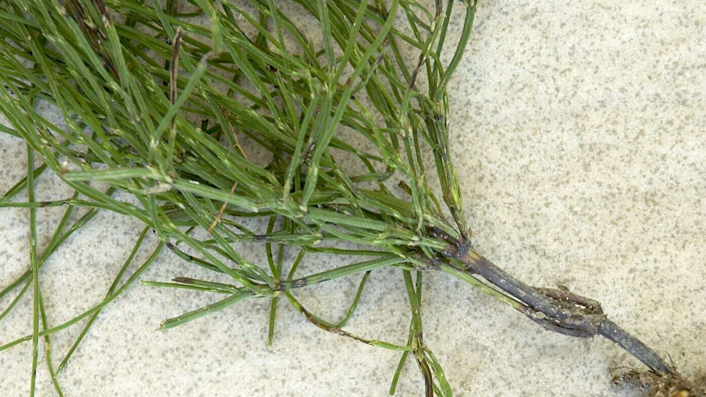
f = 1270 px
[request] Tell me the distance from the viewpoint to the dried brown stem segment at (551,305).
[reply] It's about 17.7 cm away.
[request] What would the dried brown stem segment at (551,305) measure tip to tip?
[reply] It measures roughly 3.8 cm.
